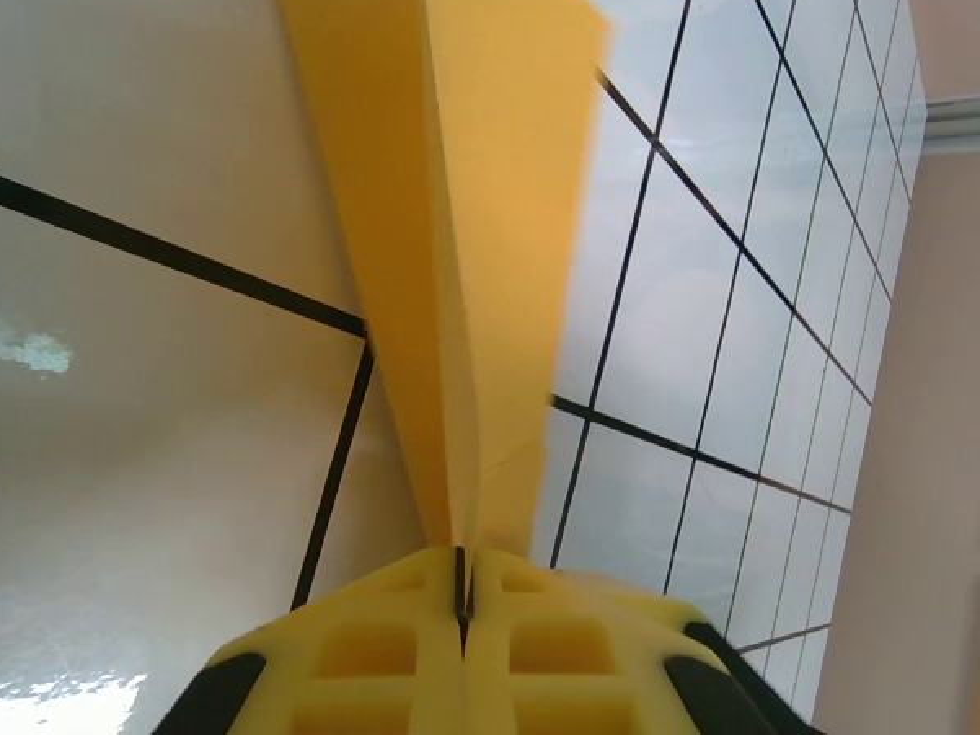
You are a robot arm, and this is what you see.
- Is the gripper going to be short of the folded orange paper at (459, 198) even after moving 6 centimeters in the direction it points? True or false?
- True
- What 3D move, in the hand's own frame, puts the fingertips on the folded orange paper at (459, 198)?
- Left by 0.1 centimeters, up by 3.5 centimeters, forward by 8.9 centimeters
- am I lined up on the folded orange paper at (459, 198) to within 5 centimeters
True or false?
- True
